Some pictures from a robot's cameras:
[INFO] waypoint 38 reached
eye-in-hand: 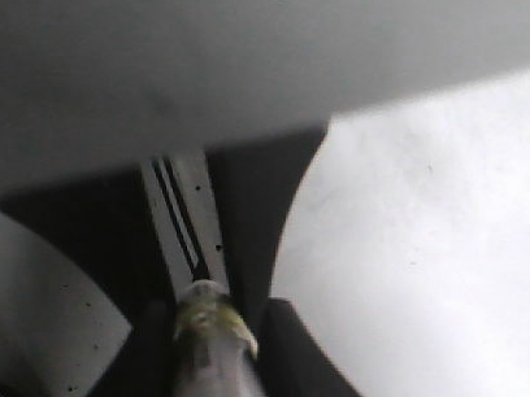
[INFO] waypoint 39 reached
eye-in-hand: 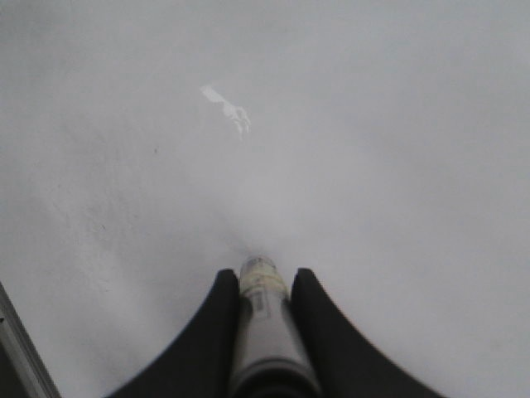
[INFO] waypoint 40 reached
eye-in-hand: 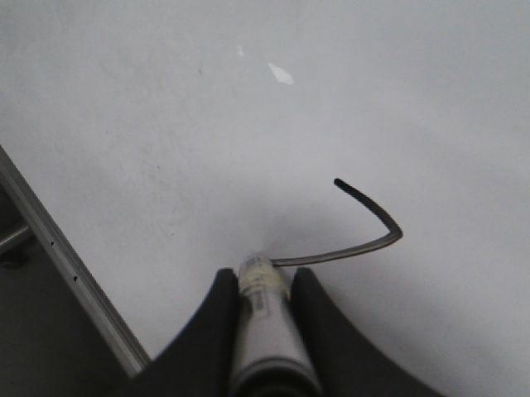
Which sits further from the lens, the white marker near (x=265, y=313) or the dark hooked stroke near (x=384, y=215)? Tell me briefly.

It's the dark hooked stroke.

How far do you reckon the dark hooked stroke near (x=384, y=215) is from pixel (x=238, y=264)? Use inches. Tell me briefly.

The distance is about 3.1 inches.

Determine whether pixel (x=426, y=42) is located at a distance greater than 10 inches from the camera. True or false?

False

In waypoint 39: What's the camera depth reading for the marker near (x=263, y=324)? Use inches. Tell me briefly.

Estimated at 3.4 inches.

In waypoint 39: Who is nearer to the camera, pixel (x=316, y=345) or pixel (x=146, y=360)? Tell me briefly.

That's pixel (x=316, y=345).

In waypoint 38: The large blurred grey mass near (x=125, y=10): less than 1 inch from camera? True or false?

False

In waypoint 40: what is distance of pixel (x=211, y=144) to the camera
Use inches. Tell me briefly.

About 8.1 inches.

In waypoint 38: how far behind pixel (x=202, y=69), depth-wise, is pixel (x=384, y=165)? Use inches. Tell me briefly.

Something like 8.6 inches.

